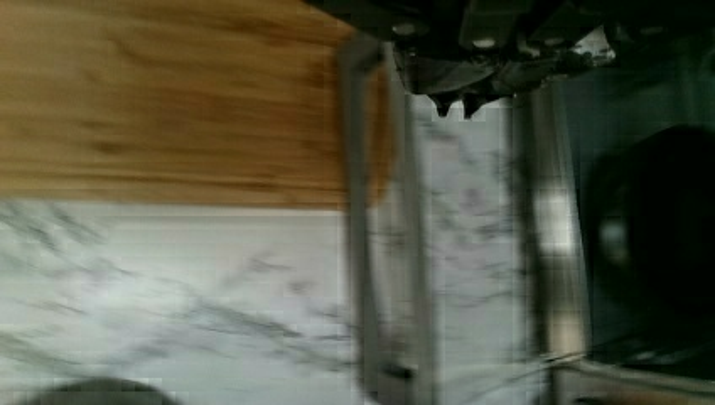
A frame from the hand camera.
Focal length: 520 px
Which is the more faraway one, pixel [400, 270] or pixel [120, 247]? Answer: Pixel [400, 270].
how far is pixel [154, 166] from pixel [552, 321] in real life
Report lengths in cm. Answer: 36.2 centimetres.
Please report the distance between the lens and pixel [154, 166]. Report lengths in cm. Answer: 36.8 centimetres.
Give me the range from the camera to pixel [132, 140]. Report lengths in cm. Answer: 36.4 centimetres.
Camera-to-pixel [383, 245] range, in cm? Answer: 44.6 centimetres.
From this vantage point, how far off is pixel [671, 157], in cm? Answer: 47.2 centimetres.
